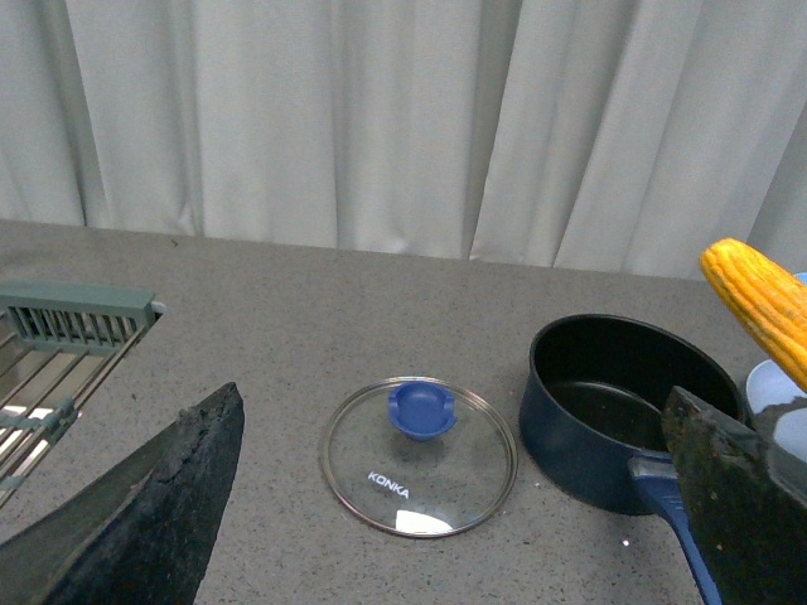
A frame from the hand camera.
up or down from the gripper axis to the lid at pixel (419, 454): Down.
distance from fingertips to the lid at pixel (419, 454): 13.9 inches.
